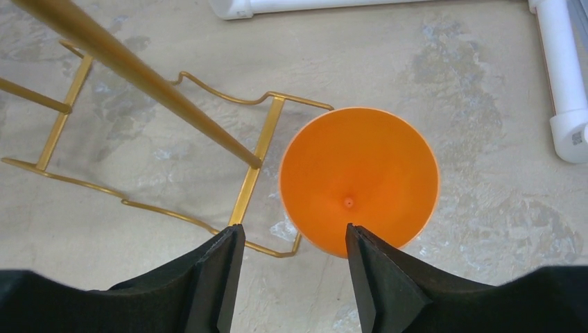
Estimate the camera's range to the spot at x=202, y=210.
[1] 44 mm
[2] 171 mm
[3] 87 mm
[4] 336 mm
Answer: [4]
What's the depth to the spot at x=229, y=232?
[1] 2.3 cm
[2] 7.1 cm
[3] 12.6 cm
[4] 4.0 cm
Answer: [3]
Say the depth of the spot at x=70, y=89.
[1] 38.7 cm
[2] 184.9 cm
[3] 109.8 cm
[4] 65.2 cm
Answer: [1]
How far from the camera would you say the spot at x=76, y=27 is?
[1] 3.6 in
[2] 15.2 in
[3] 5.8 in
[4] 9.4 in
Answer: [1]
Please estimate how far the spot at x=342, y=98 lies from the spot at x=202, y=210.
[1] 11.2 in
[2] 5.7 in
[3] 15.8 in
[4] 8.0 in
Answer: [4]
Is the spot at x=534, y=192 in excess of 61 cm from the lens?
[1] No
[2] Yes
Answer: [1]
